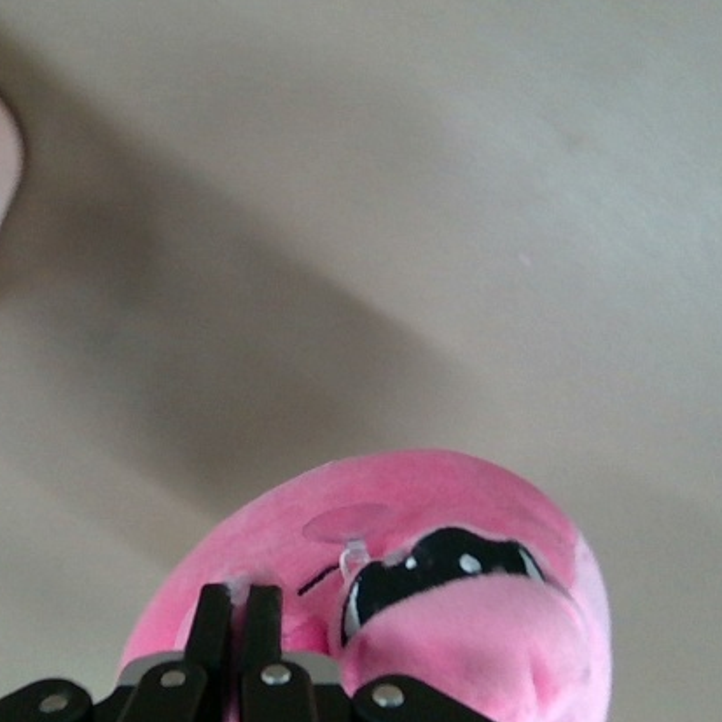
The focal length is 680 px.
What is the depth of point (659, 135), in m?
0.371
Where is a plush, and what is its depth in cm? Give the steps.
Location: (427, 565)
Edge pixels: (205, 538), (609, 631)
Span in the image = √((609 - 205)² + (631 - 538)²) = 415 px
Physical span ≈ 10.1 cm
Depth = focal length × physical span / span in the image = 680 × 10.1 / 415 = 16.5 cm
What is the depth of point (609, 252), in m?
0.398
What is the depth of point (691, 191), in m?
0.378
